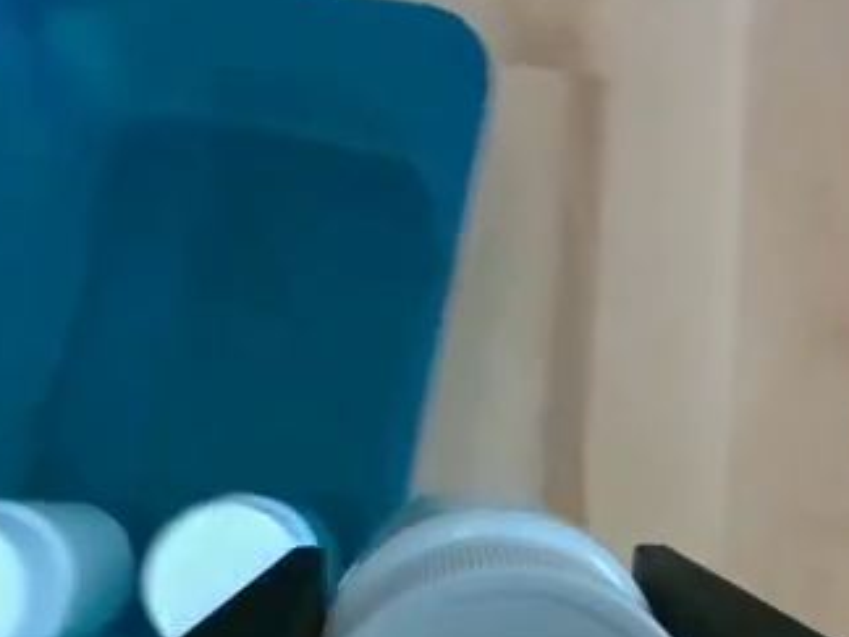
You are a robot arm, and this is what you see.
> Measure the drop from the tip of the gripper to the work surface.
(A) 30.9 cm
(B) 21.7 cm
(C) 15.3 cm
(C)
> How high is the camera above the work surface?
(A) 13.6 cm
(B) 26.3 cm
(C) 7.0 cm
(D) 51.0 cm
(B)
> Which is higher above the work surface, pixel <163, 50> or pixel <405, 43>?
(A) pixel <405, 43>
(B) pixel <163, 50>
(A)
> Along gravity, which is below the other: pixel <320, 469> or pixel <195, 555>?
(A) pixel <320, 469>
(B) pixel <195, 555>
(A)
